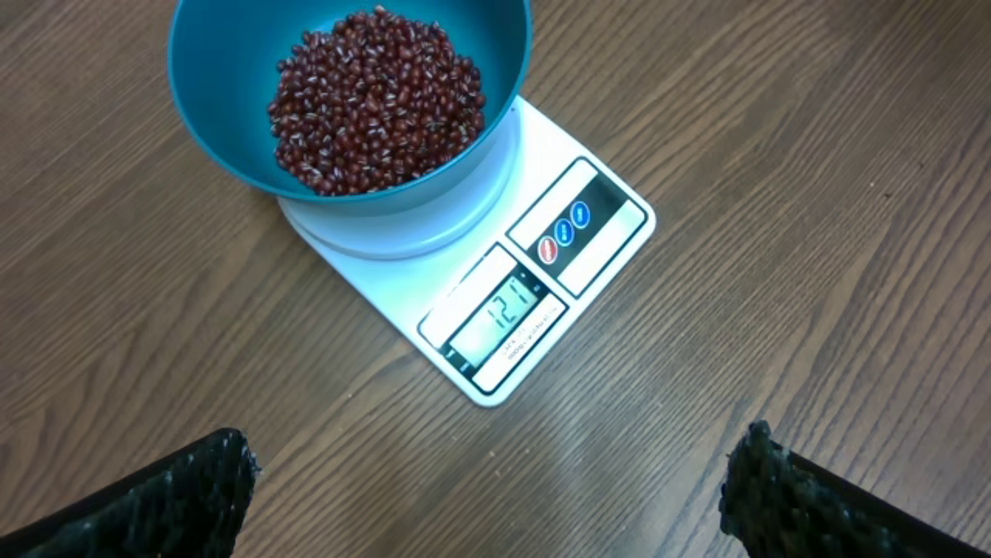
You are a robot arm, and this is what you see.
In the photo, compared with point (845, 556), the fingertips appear higher.
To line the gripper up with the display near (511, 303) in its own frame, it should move 0.8 centimeters right and 6.2 centimeters down.
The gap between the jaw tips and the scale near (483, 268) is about 19.1 centimeters.
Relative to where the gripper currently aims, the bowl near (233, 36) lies 13.8 centimeters left and 7.2 centimeters up.
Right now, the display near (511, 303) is 18.6 centimeters from the gripper tips.
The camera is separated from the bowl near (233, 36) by 25.9 centimeters.
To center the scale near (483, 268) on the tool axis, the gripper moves 0.8 centimeters left and 4.6 centimeters down.
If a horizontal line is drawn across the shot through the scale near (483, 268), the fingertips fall below it.
